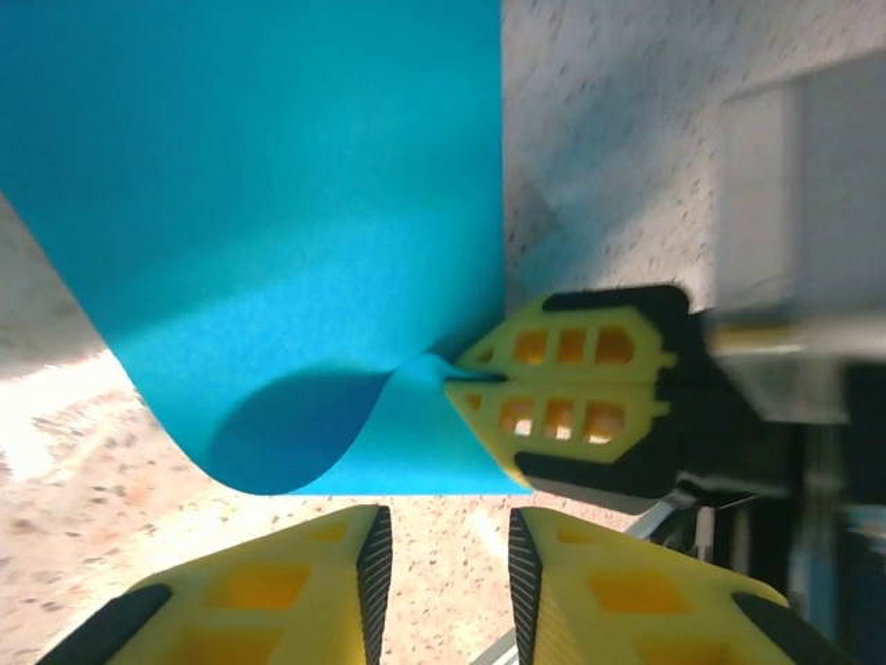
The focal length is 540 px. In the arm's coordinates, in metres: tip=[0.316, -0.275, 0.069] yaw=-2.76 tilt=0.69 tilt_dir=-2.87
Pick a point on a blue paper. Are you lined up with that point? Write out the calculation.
Blue paper: pixel (256, 186)
Where the gripper would land if lowered straight down: (301, 376)
Error right in the picture ≈ -0.003 m
Error up in the picture ≈ 0.047 m
Picture right, in the arm's axes = (cos(yaw), sin(yaw)) = (cos(-2.76), sin(-2.76)) = (-0.928, -0.372)
Picture up, in the arm's axes = (-sin(yaw), cos(yaw)) = (0.372, -0.928)
Move = error right * picture right + error up * picture up = -0.003 * (-0.928, -0.372) + 0.047 * (0.372, -0.928) = (0.020, -0.043) m
Goal = tip + move = (0.316, -0.275) + (0.020, -0.043) = (0.336, -0.318) m
Distance to move = sqrt(0.020^2 + (-0.043)^2) = 0.047 m
Lined up (within 0.02 m)? 0.047 >= 0.02, so no
